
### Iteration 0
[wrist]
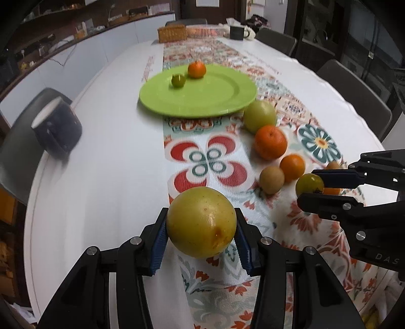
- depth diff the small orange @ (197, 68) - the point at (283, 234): 0.138 m
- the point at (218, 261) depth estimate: 0.127 m
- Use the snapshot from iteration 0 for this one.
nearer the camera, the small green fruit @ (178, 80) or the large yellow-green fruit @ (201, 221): the large yellow-green fruit

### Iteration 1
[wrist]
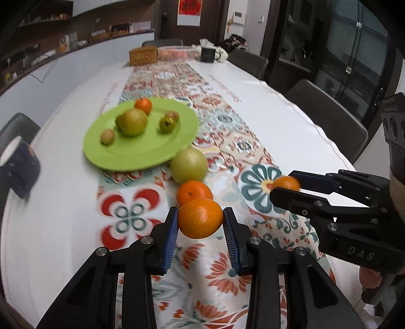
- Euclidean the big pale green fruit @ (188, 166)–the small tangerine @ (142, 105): 0.190 m
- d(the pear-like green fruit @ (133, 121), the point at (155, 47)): 0.761 m
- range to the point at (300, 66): 1.630 m
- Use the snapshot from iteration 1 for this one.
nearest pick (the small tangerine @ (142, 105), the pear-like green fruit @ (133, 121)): the pear-like green fruit
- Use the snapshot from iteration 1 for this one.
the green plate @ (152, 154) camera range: 0.222 m

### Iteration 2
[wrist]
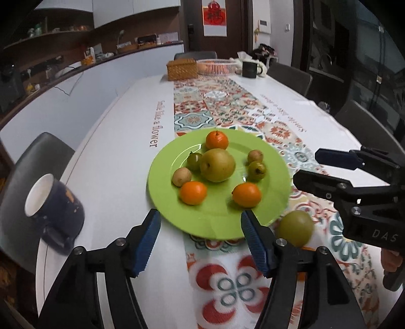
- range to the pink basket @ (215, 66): 0.708 m
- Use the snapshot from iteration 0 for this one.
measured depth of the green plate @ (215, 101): 0.245 m

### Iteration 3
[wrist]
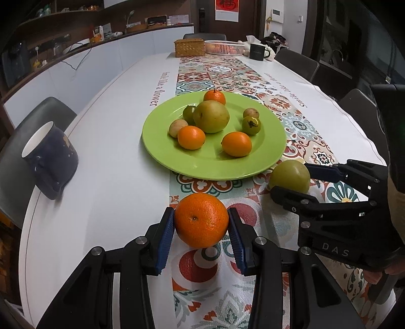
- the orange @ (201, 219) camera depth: 0.104 m
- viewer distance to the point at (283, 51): 0.655 m
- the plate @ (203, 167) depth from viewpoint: 0.176 m

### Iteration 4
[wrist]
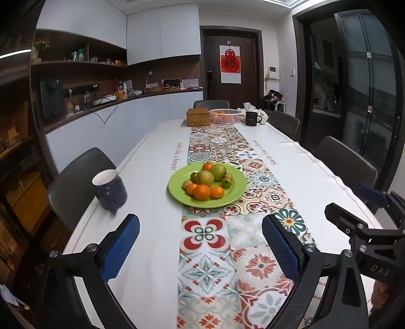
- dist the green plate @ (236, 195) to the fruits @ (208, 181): 0.082 m
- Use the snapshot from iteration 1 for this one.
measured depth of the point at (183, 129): 0.265 m
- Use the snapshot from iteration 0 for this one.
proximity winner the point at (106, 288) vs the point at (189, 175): the point at (106, 288)
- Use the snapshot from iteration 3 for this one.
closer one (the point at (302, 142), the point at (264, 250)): the point at (264, 250)
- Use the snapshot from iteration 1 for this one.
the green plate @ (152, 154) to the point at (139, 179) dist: 0.042 m
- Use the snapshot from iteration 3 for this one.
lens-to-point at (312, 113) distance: 0.300 m
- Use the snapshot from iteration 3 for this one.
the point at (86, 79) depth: 0.806 m
